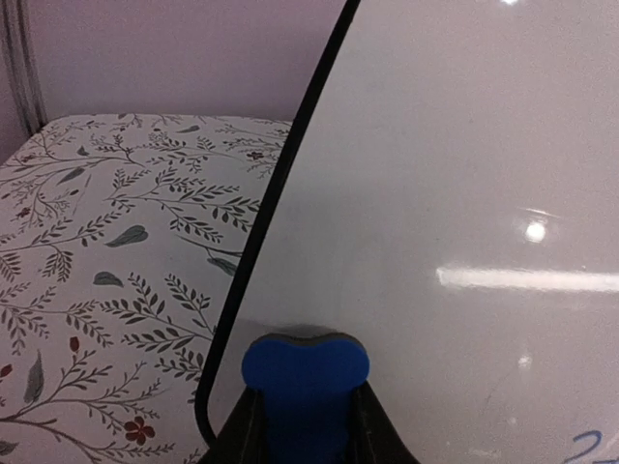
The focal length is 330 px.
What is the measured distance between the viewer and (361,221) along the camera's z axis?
0.329 ft

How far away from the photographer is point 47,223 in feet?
0.675

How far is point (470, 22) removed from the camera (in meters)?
0.094

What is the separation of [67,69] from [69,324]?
356mm

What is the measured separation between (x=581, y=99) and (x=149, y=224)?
258mm

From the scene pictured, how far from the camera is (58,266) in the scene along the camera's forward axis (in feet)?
0.590

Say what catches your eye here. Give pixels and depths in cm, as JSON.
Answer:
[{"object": "blue eraser", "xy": [305, 362], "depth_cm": 8.3}]

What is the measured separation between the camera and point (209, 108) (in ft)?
1.224

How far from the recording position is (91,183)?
0.815 ft

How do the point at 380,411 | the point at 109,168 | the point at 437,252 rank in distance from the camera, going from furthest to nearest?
the point at 109,168
the point at 437,252
the point at 380,411

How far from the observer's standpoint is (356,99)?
0.100m

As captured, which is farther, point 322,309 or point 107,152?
point 107,152

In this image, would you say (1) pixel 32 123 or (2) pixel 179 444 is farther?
(1) pixel 32 123

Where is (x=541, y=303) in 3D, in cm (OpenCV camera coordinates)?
(7.9, 2.5, 9.0)

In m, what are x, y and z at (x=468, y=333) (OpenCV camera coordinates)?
(0.052, 0.034, 0.094)

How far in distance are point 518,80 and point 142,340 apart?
209mm

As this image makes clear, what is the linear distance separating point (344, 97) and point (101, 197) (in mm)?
227

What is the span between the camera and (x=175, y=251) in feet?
0.674
